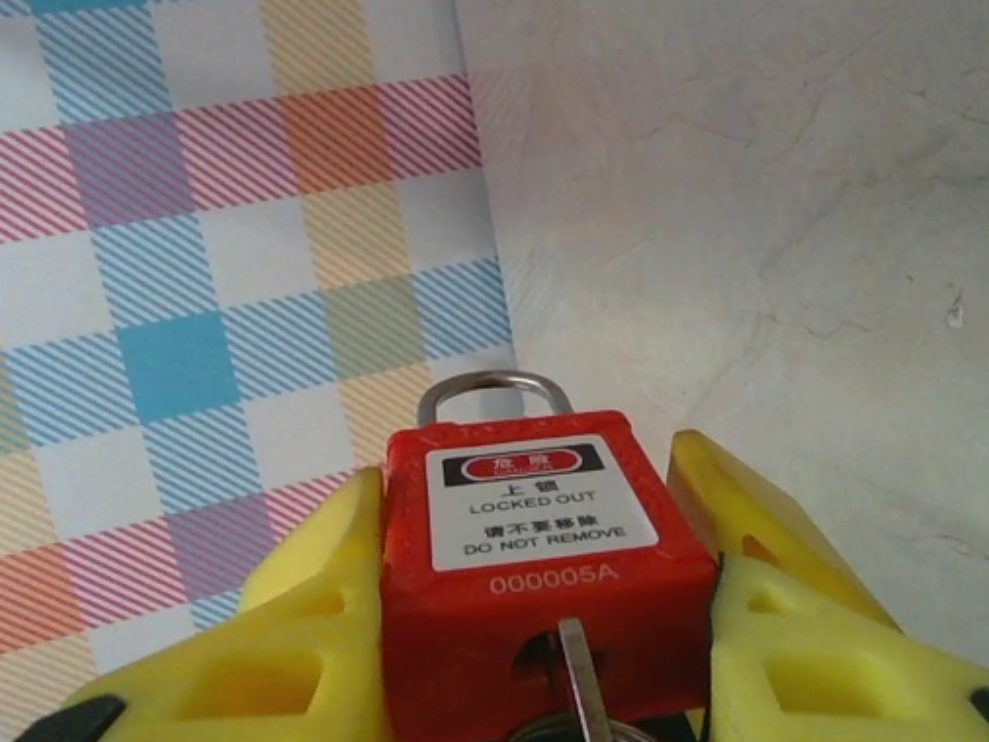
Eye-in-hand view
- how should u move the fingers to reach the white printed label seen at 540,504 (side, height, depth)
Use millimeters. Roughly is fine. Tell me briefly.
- 0 millimetres left, 10 millimetres up and 7 millimetres forward in the gripper frame.
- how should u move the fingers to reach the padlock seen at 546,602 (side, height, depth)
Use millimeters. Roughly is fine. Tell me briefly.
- 0 millimetres right, 9 millimetres up and 8 millimetres back in the gripper frame.
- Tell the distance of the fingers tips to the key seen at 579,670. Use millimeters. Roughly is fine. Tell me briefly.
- About 14 millimetres straight-line.
